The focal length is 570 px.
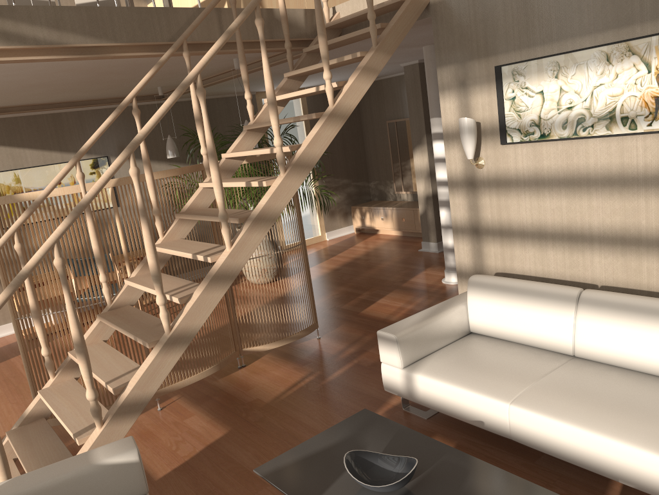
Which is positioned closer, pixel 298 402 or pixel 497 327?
pixel 497 327

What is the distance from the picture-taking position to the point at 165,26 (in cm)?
382

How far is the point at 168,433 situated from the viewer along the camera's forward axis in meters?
3.69

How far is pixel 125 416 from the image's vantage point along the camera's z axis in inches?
109

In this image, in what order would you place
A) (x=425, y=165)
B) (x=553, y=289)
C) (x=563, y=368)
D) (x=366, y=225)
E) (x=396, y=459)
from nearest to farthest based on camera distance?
(x=396, y=459) < (x=563, y=368) < (x=553, y=289) < (x=425, y=165) < (x=366, y=225)

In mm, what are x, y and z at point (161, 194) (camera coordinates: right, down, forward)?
(-2204, -695, 7475)

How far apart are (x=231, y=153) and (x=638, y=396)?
2774 mm

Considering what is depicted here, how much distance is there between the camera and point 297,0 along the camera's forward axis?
565cm

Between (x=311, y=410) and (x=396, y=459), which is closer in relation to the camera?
(x=396, y=459)

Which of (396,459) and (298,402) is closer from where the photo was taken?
(396,459)

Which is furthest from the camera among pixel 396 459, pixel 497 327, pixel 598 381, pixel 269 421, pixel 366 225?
pixel 366 225

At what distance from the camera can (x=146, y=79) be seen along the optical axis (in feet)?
12.0

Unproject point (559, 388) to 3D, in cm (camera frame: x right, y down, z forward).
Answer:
(111, 68, 275)

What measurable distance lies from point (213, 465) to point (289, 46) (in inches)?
116

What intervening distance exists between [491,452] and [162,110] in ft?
7.93

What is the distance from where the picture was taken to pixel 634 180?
10.1 ft

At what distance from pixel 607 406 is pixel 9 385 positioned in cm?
469

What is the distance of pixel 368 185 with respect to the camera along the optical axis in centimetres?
972

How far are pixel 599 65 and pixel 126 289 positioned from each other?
3083mm

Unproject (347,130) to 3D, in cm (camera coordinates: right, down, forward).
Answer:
(30, -191, 935)

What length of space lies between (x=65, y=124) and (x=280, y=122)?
4122 millimetres

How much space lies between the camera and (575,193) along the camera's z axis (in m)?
3.38

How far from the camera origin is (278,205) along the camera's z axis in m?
3.22
